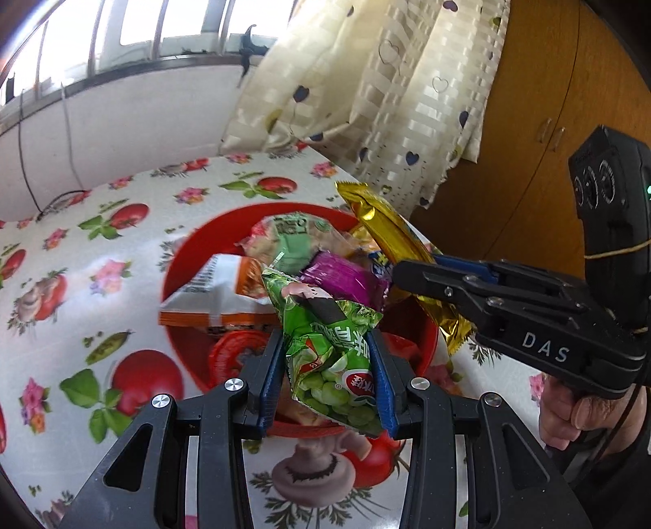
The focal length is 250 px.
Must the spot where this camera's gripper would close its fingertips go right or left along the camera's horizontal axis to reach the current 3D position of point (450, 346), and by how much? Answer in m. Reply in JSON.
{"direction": "right", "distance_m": 0.074}

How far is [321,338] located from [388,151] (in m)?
0.759

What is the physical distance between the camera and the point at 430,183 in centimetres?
79.2

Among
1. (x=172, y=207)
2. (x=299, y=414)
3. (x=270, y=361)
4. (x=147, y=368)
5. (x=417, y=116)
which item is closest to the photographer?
(x=270, y=361)

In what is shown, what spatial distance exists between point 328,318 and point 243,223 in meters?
0.165

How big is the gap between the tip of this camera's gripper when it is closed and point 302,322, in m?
0.031

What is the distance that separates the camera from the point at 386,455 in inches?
5.84

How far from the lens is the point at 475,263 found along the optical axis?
5.41 inches

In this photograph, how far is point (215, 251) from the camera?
0.690ft

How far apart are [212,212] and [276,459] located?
29.8 centimetres

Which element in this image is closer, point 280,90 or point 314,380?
point 314,380

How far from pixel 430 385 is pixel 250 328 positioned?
0.108 meters

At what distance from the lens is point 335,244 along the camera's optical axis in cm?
20.8

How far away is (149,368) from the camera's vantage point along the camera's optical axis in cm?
15.3

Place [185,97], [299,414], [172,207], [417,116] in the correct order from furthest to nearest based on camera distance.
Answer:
[417,116], [185,97], [172,207], [299,414]

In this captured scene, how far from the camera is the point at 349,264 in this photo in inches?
6.77

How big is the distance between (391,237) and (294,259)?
0.281 feet

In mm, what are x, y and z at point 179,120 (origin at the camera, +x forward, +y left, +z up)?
(375, 294, 311)

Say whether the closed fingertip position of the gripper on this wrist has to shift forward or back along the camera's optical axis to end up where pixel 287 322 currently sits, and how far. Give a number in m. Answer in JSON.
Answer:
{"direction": "back", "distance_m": 0.025}

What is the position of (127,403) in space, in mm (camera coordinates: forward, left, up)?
(126, 149, -99)

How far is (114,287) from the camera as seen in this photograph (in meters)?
0.190

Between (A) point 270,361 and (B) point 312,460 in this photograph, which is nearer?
(A) point 270,361

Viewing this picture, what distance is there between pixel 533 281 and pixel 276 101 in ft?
1.708

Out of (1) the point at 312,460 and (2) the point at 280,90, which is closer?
(1) the point at 312,460

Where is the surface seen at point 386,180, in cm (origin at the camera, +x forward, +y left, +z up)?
(76.7, -20.7, 30.4)

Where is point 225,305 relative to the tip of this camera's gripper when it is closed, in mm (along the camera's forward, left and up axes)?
(9, 58, 16)

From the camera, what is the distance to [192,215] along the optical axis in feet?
0.968
